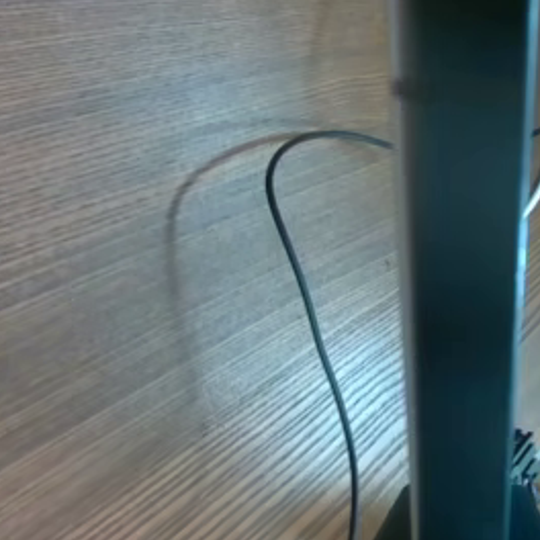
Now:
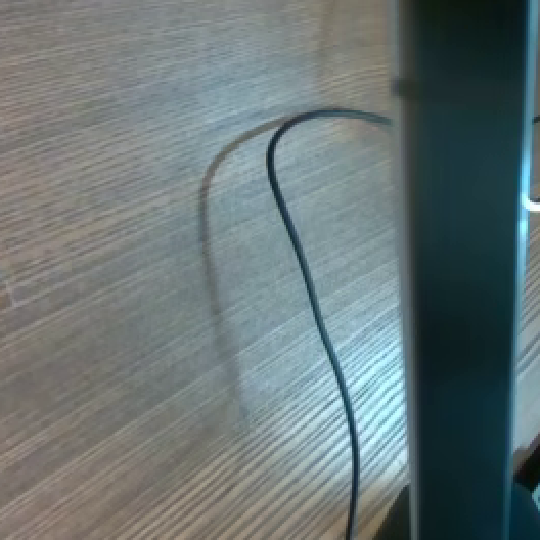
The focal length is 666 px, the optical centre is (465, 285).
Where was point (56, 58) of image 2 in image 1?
[54, 45]
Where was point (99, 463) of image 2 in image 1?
[69, 449]
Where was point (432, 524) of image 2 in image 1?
on the gripper
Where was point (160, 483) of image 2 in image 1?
[128, 473]
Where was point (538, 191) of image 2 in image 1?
hidden
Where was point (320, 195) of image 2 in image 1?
[301, 197]
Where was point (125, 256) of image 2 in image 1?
[108, 245]
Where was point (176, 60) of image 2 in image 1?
[171, 56]
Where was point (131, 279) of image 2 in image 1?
[113, 268]
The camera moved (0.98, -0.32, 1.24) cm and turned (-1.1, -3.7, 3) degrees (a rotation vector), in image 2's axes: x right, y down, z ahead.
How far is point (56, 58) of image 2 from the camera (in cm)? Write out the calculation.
Match in image 1: (54, 45)
Lens distortion: too large to triangulate
Estimated depth ≈ 27.8 cm
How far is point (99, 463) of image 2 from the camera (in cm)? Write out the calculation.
Match in image 1: (69, 449)
Lens distortion: too large to triangulate
Estimated depth ≈ 30.3 cm
